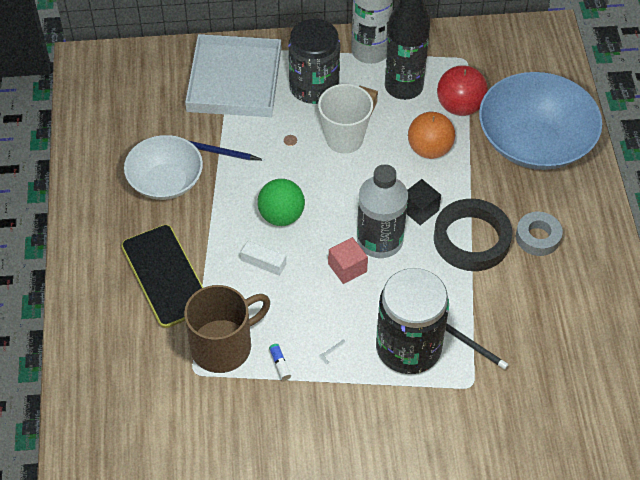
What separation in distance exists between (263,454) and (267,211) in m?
0.346

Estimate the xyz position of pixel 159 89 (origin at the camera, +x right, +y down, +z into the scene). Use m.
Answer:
(-0.245, -0.230, 1.913)

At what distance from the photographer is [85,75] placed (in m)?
1.929

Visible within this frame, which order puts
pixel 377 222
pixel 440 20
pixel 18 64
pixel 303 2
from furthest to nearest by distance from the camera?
pixel 18 64 > pixel 303 2 > pixel 440 20 > pixel 377 222

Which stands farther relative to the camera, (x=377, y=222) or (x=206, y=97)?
(x=206, y=97)

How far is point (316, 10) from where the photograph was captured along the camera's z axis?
217.2 centimetres

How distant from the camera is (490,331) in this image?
5.486 ft

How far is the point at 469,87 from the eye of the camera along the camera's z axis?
1831 mm

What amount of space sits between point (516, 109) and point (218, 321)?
565 mm

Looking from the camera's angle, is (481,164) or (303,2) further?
(303,2)

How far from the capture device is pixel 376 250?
5.651 feet

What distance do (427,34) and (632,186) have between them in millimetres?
1180

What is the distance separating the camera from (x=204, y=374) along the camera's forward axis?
1.633 metres

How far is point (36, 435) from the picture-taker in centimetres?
247.8

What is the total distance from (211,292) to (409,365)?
0.272m

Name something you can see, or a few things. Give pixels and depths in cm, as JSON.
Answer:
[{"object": "mug", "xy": [221, 320], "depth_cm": 167.5}, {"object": "jar", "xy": [412, 321], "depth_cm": 152.8}]

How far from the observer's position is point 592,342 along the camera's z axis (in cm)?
166.3

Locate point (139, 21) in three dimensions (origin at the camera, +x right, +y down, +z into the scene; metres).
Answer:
(-0.311, -0.376, 2.154)
